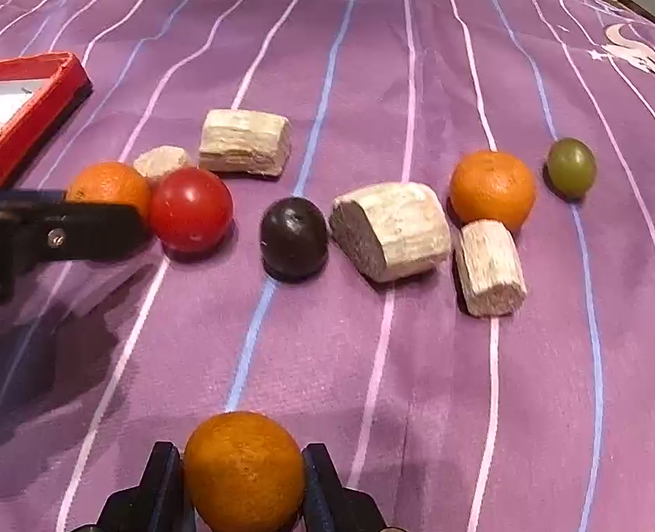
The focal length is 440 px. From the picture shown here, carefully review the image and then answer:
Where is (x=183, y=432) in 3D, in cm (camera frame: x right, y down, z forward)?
(-4.4, 5.1, 12.3)

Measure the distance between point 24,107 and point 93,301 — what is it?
0.126 metres

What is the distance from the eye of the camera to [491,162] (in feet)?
0.505

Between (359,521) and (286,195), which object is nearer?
(359,521)

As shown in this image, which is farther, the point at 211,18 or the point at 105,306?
the point at 211,18

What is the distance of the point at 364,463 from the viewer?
11.8cm

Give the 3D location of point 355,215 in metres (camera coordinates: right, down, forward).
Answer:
(0.009, -0.016, 0.139)

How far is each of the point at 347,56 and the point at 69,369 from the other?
8.49 inches

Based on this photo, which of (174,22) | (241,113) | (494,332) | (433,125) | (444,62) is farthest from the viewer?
(174,22)

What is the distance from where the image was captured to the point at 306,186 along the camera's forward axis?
0.178 m

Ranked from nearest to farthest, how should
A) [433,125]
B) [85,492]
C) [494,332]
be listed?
[85,492] < [494,332] < [433,125]

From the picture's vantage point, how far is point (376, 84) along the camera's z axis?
218 mm

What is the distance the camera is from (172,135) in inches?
7.75

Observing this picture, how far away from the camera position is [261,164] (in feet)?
0.571

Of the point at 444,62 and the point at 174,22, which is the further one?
the point at 174,22

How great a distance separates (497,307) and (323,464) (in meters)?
0.081

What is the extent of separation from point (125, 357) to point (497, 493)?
5.18 inches

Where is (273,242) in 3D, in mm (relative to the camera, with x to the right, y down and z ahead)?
(-18, -8, 143)

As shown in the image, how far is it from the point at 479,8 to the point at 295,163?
0.820ft

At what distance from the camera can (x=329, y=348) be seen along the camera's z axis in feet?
0.456

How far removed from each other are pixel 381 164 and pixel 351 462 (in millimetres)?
122

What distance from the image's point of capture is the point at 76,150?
0.641ft

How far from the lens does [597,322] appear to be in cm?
14.7
